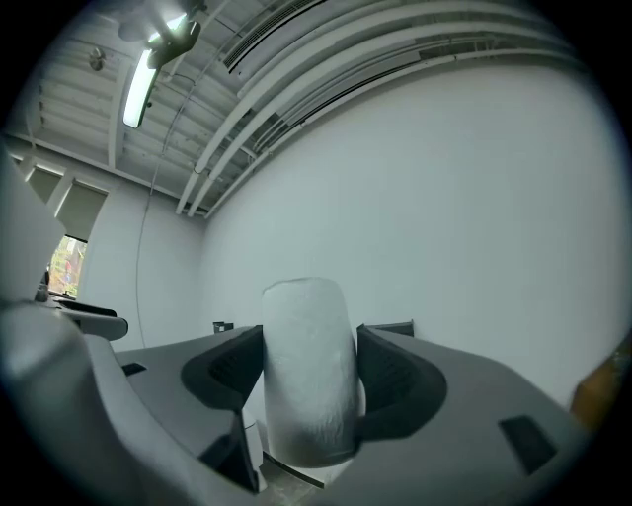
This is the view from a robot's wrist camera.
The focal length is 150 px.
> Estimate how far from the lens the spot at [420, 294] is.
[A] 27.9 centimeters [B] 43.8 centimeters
[B] 43.8 centimeters
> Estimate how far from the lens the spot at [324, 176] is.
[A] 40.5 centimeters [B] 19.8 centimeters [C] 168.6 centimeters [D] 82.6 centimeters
[D] 82.6 centimeters
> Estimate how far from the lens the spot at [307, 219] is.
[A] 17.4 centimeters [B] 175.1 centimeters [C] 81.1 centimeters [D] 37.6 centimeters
[C] 81.1 centimeters
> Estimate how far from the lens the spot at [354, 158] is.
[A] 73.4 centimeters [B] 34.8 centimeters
[A] 73.4 centimeters
